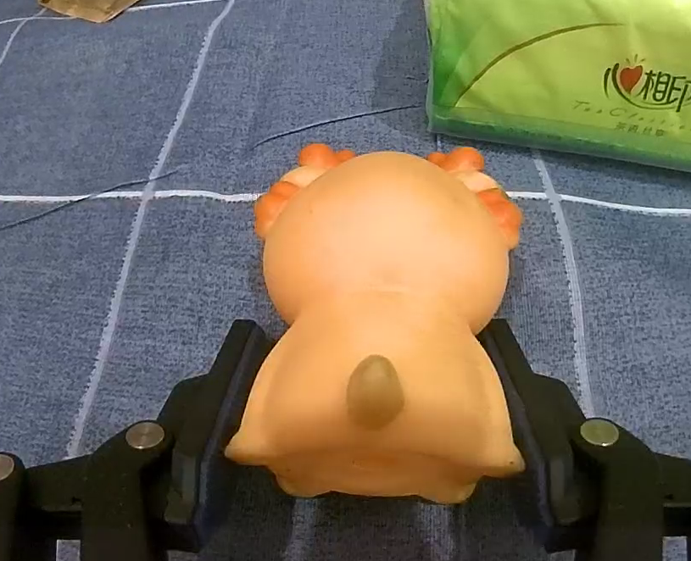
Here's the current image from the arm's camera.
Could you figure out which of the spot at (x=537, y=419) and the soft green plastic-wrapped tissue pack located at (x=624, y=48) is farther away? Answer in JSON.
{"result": "soft green plastic-wrapped tissue pack located at (x=624, y=48)"}
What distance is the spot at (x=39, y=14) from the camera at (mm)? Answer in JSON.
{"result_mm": 228}
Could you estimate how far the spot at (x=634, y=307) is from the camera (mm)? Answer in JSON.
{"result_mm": 126}
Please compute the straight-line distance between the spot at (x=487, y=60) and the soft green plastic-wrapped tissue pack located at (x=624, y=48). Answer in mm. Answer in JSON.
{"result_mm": 38}
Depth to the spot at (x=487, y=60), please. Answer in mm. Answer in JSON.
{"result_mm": 128}
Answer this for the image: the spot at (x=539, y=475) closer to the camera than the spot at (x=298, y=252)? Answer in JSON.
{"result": true}
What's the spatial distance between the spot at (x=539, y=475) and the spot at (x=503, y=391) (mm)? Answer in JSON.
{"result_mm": 21}
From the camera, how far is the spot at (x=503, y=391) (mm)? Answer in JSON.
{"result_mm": 89}
